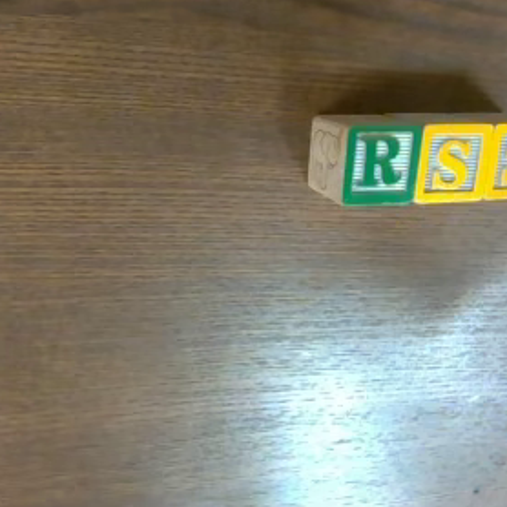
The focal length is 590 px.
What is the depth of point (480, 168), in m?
0.228
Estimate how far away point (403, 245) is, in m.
0.267
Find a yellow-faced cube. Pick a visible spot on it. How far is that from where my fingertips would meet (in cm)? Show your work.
Where the fingertips would meet: pixel (185, 417), depth ≈ 9.5 cm
Yellow-faced cube: pixel (456, 143), depth ≈ 22.2 cm
Forward = object depth − fingertip depth = 22.2 − 9.5 = 12.7 cm
Right of the fingertips ≈ 10.1 cm
Down from the fingertips ≈ -5.8 cm
Distance = √(forward² + right² + down²) = √(12.7² + 10.1² + (-5.8)²) = 17.2 cm
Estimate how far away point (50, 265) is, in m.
0.233
